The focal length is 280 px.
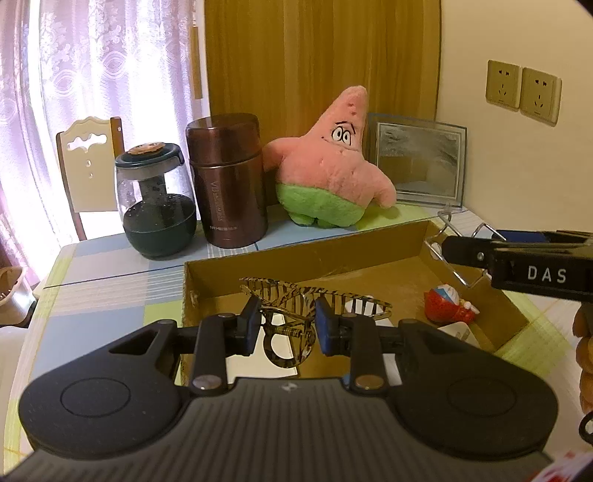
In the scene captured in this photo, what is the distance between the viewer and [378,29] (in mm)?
405

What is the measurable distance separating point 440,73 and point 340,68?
0.277m

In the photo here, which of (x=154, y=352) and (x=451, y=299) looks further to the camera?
(x=451, y=299)

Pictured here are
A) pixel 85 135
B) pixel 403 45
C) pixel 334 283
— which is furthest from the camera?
pixel 85 135

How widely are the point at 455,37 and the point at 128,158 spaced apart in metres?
0.681

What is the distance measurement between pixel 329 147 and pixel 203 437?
415 mm

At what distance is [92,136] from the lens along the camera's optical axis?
804 millimetres

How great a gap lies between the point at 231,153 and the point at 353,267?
0.230 metres

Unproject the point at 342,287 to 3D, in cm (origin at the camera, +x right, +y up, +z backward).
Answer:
(6.8, -6.7, -35.0)

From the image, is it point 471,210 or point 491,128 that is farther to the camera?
point 471,210

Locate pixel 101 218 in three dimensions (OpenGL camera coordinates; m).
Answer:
(-0.818, 0.075, -1.003)

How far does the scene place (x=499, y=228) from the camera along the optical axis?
0.454 metres

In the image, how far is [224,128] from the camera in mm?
344

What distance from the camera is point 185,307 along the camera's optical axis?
0.813ft

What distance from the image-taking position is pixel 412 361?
69 mm

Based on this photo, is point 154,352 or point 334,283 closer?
point 154,352

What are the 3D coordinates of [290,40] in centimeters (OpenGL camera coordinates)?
(0.1, 32.7, -38.2)

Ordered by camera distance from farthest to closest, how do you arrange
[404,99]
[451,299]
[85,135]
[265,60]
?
[85,135], [404,99], [265,60], [451,299]

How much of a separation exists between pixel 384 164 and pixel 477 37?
0.366 meters

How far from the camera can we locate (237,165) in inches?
14.75

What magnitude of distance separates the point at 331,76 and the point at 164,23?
3.218 feet

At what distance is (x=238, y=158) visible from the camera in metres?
0.370

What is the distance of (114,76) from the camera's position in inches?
35.07
